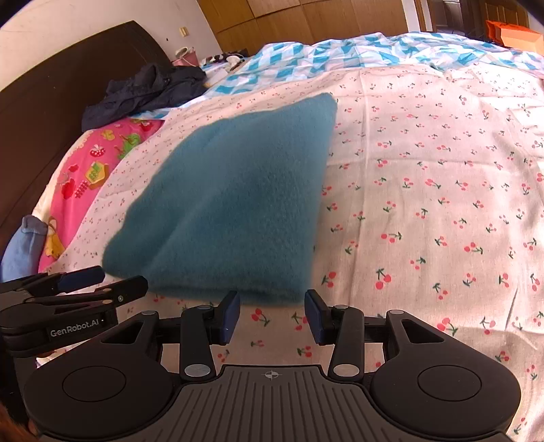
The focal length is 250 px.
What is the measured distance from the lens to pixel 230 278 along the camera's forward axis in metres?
0.180

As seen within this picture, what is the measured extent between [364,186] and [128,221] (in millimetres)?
267

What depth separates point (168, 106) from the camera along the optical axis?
2.370ft

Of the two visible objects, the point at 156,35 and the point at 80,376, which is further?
the point at 156,35

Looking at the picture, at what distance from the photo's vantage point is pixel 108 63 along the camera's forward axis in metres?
0.797

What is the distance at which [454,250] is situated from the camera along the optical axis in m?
0.173

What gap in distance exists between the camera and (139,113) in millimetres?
700

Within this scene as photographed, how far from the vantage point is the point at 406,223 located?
8.04 inches

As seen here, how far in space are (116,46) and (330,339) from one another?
4.826 ft

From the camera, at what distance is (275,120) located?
28.0 centimetres

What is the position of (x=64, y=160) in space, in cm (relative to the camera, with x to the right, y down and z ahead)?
(-61.5, -22.2, 53.7)

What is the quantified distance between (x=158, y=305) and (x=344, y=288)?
0.613ft

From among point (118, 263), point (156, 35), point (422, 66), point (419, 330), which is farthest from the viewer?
point (156, 35)

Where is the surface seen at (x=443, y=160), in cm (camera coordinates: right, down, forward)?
(19.7, -8.6, 23.5)

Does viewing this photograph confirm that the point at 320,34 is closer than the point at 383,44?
No

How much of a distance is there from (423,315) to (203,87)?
3.032ft

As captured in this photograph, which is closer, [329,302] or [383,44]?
[329,302]

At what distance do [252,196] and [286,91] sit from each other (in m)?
0.440

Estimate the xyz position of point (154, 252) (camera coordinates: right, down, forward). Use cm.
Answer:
(-11.3, 1.6, 22.4)

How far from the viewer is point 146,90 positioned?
658 mm

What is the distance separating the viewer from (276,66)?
29.13 inches

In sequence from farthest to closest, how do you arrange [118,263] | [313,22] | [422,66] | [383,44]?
[313,22], [383,44], [422,66], [118,263]

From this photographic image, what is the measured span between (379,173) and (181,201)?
21.3 cm
